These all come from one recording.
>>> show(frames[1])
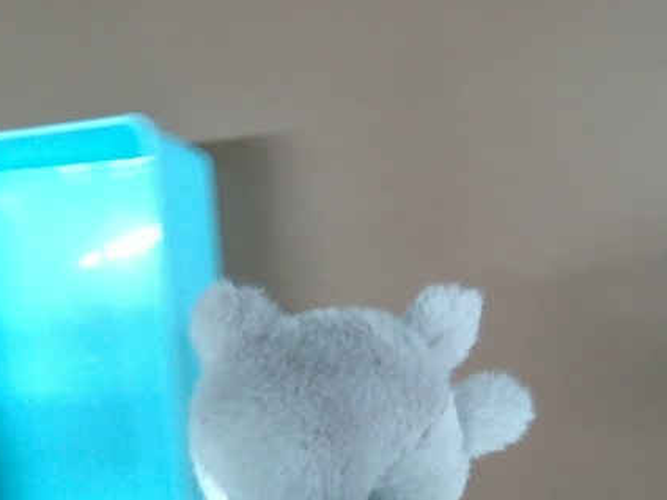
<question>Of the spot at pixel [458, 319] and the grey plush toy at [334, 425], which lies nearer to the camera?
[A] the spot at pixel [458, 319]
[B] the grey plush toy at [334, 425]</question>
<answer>B</answer>
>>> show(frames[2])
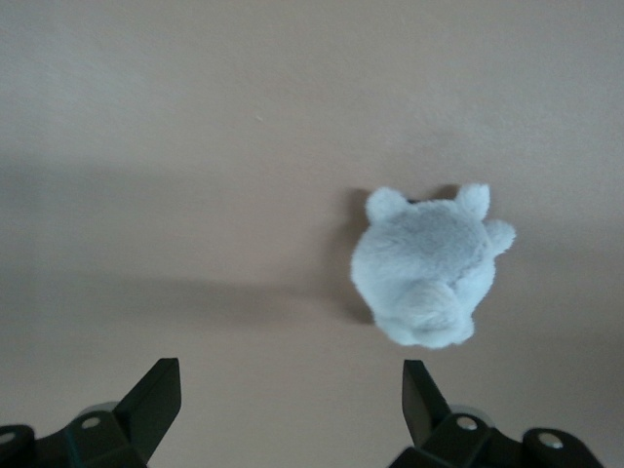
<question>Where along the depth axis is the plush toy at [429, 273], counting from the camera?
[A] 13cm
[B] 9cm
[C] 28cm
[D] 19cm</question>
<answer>D</answer>
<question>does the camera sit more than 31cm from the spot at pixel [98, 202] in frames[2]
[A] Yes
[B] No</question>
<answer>B</answer>
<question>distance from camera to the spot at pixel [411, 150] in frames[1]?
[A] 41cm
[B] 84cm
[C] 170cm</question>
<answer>A</answer>
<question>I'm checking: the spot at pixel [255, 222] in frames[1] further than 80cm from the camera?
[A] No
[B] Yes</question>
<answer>A</answer>
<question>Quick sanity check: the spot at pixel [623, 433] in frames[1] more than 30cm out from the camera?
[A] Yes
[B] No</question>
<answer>A</answer>
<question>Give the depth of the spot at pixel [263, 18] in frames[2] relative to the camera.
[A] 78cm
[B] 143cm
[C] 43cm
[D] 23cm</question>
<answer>D</answer>
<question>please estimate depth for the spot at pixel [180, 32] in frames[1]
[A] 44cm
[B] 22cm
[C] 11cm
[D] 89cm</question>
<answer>A</answer>
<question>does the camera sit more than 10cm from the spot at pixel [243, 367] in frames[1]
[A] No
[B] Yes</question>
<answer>B</answer>
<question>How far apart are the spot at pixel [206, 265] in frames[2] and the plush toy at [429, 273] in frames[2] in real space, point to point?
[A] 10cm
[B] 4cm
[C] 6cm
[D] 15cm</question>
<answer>D</answer>
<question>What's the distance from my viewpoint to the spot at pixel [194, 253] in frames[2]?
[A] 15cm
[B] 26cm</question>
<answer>B</answer>
